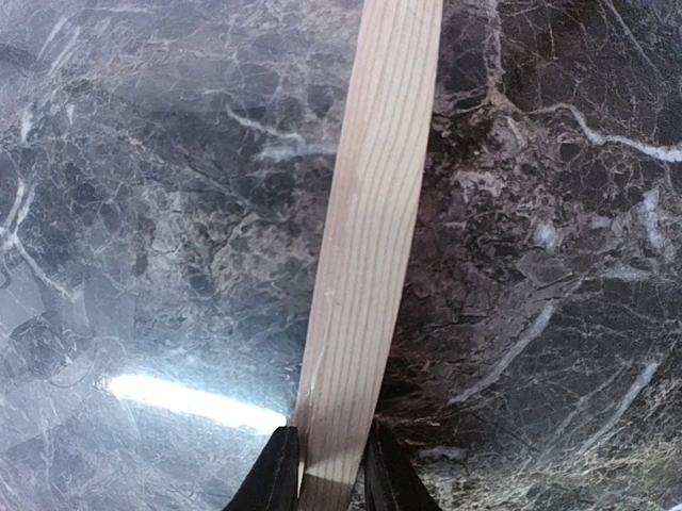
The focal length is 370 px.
Measured from the camera, the spot at (263, 488) is 0.062 m away.
Along the camera's viewing axis, the spot at (241, 441) is 0.107 m out.
Taking depth into account, the spot at (36, 297) and the spot at (144, 221) are 0.067 m apart.
The spot at (157, 144) appears at a camera distance of 0.103 m.
The spot at (146, 112) is at a depth of 0.103 m.
A straight line from the spot at (241, 441) to the spot at (552, 269) would be 0.110 m long.
The camera sees the spot at (36, 297) at a depth of 0.115 m.
